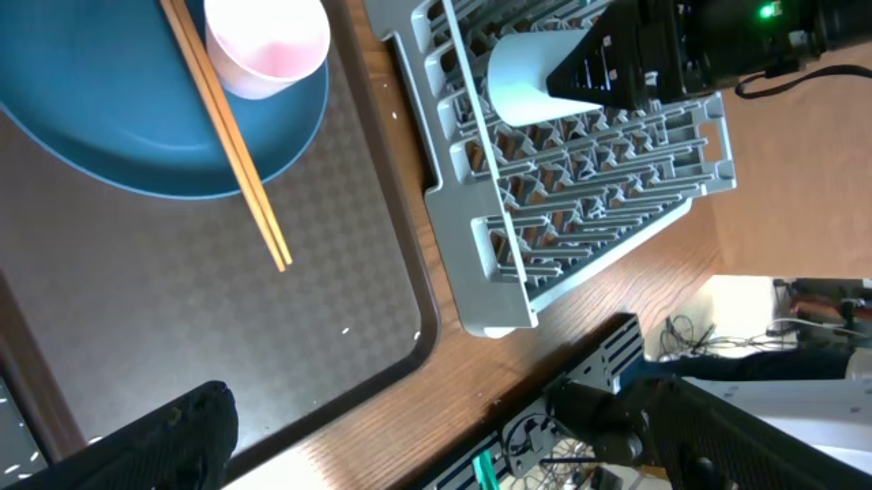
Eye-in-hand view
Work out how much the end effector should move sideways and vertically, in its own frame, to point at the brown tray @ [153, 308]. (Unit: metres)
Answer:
left by 0.204 metres and down by 0.106 metres
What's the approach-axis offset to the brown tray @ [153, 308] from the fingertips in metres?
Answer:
about 0.190 metres
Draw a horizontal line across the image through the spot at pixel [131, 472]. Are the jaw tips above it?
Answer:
yes
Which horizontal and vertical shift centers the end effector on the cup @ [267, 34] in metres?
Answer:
left by 0.114 metres and up by 0.070 metres
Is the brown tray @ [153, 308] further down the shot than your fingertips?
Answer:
no
